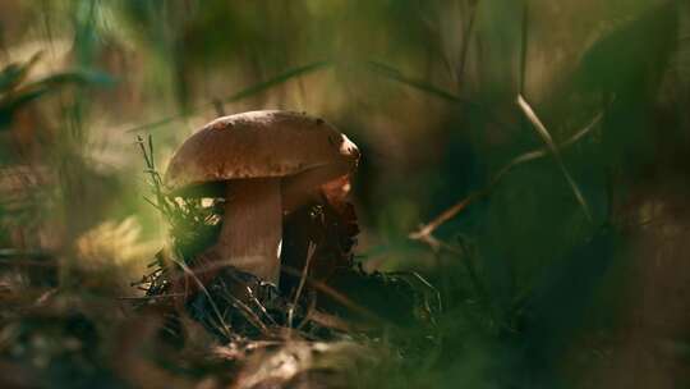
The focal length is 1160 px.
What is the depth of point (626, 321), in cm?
38.2
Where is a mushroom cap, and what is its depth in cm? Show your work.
Location: (258, 149)
Opposite edges: (171, 161), (350, 141)
Size in the image = sqrt((350 - 171)^2 + (161 - 141)^2) = 180 px
True size ≈ 8.2 cm
Depth = focal length * true size / size in the image = 1160 * 8.2 / 180 = 52.8 cm
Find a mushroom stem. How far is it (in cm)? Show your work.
Location: (252, 228)
Opposite edges: (252, 179), (253, 274)
Size in the image = sqrt((253 - 252)^2 + (274 - 179)^2) = 95 px
True size ≈ 4.6 cm
Depth = focal length * true size / size in the image = 1160 * 4.6 / 95 = 56.2 cm
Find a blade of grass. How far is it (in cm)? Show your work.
Location: (240, 94)
Opposite edges: (128, 129), (332, 63)
Size in the image = sqrt((332 - 128)^2 + (129 - 63)^2) = 214 px
True size ≈ 8.5 cm
Depth = focal length * true size / size in the image = 1160 * 8.5 / 214 = 46.1 cm
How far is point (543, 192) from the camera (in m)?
0.423
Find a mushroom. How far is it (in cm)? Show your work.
Location: (261, 179)
Opposite edges: (205, 254), (330, 126)
Size in the image = sqrt((330 - 205)^2 + (254 - 126)^2) = 179 px
True size ≈ 8.3 cm
Depth = focal length * true size / size in the image = 1160 * 8.3 / 179 = 53.8 cm
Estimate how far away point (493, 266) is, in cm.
42.5
